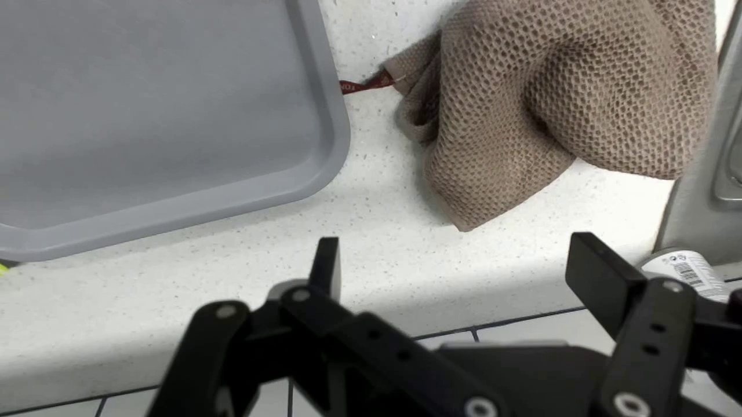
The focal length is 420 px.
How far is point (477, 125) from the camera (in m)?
0.276
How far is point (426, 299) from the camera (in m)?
0.436
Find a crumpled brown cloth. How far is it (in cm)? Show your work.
Position in the image: (498, 116)
Opposite edges: (404, 131), (716, 53)
Apparent size = sqrt((716 - 404)^2 + (131 - 53)^2) = 322 px
Physical size ≈ 21.3 cm
Distance from the camera = focal length * physical size / apparent size = 420 * 21.3 / 322 = 27.8 cm
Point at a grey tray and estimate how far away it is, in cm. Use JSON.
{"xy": [231, 116], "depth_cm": 29.6}
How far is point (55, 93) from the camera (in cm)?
27.3
